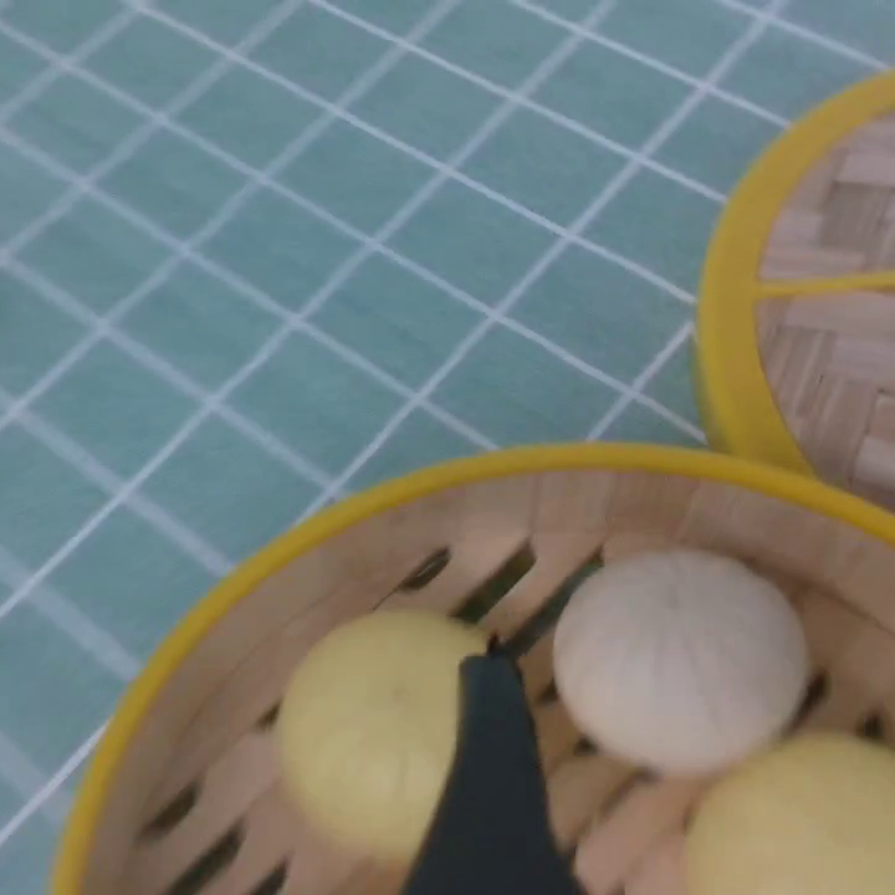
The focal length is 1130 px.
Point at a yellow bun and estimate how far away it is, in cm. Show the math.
Pixel: (367, 719)
Edges: (333, 842), (402, 611)
Size in the image = √((402 - 333)² + (842 - 611)²) = 241 px
Real size ≈ 6.0 cm
Depth = focal length × real size / size in the image = 1130 × 6.0 / 241 = 28.1 cm
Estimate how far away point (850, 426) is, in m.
0.325
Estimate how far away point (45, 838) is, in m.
0.344
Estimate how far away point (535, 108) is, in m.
0.447
